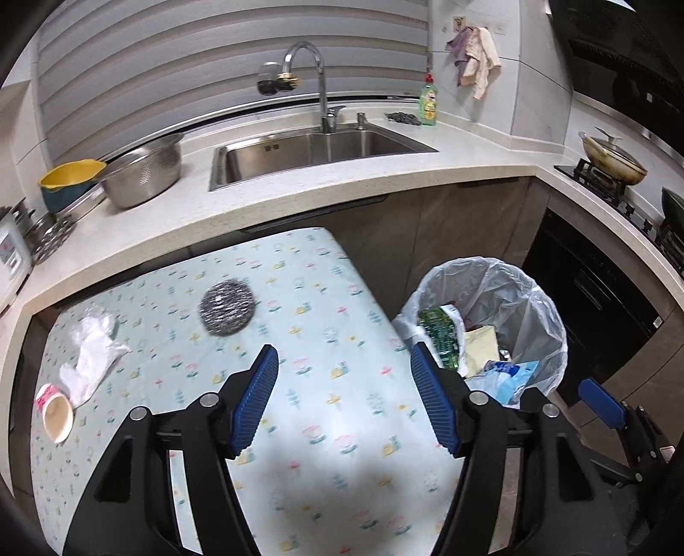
Please report the distance between the lens and the trash bin at pixel (530, 282). In inches, please. 13.3
Let me check the distance from the table at pixel (342, 461) to the blue wrapper at pixel (508, 378). In inches, please. 8.8
Which is closer to where the photo was taken from, the point at (200, 86) or the pale yellow packet at pixel (480, 349)? pale yellow packet at pixel (480, 349)
depth from camera for the table at pixel (342, 461)
In inches, please. 7.8
Is the green packet at pixel (440, 336) at less than 10 inches from the camera? nope
